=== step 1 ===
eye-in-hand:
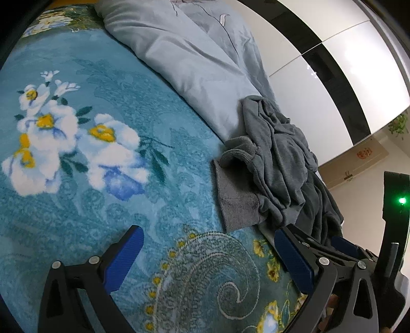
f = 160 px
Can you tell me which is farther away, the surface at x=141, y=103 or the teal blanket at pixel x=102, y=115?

surface at x=141, y=103

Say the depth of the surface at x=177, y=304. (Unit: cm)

10.5

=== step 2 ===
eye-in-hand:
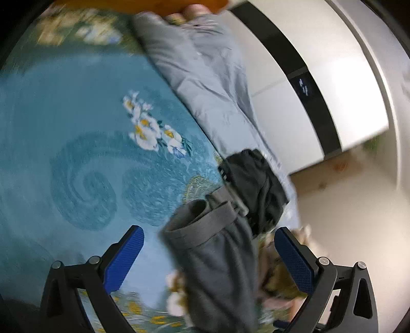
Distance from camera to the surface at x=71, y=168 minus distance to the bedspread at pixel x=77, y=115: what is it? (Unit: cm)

-2.9

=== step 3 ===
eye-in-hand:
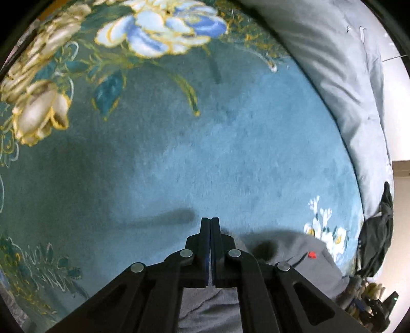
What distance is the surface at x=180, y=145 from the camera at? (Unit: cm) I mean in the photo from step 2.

42.4

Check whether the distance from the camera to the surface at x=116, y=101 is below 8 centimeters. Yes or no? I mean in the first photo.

no

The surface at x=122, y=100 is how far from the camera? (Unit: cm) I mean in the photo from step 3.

11.5

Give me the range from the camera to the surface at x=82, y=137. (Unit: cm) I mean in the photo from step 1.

11.5

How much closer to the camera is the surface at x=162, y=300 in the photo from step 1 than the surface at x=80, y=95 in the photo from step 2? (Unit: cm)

11.8

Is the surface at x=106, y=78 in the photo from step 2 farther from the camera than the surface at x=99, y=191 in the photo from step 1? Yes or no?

yes

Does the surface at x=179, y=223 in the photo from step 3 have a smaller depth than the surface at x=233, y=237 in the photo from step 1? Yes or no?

yes

